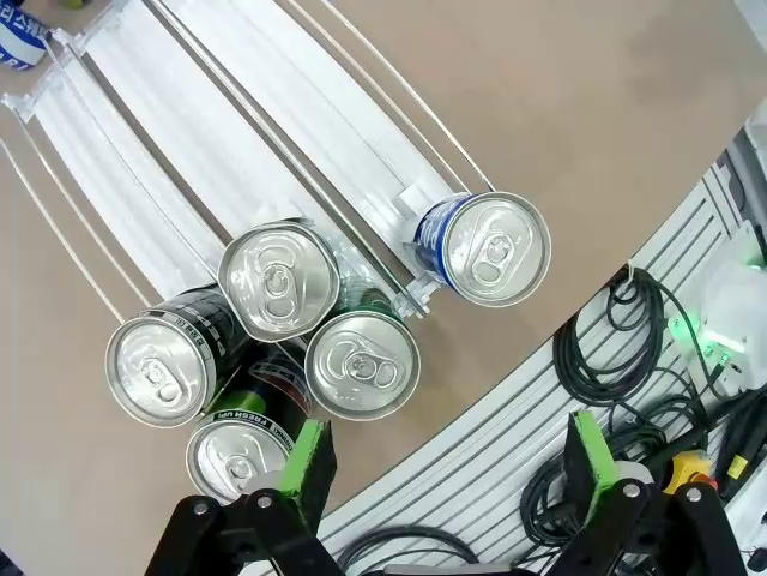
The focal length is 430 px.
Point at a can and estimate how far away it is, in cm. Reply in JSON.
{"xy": [483, 243], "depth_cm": 18.5}
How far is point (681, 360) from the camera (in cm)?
52.0
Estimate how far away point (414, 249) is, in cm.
28.5
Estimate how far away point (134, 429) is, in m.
0.325
